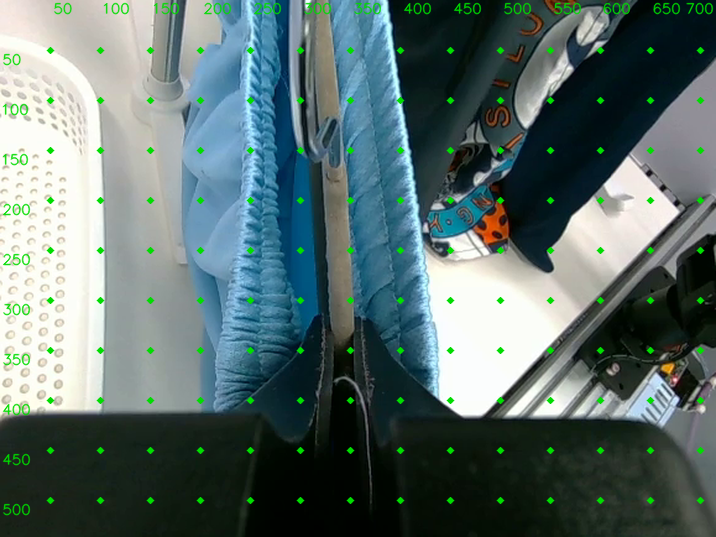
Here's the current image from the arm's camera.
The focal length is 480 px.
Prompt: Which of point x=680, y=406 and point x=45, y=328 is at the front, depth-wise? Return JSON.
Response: {"result": "point x=45, y=328"}

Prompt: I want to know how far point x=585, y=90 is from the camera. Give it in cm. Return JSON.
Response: {"result_cm": 36.3}

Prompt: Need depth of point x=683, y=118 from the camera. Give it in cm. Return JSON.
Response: {"result_cm": 70.0}

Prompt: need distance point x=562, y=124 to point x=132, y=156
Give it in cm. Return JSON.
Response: {"result_cm": 38.4}

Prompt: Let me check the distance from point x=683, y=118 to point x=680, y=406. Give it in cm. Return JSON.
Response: {"result_cm": 42.3}

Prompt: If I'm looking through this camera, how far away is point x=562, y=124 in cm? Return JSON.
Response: {"result_cm": 39.7}

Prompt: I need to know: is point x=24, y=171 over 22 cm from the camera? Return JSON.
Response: {"result": true}

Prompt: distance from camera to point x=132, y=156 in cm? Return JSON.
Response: {"result_cm": 44.9}

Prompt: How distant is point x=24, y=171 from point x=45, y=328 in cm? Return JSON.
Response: {"result_cm": 14.4}

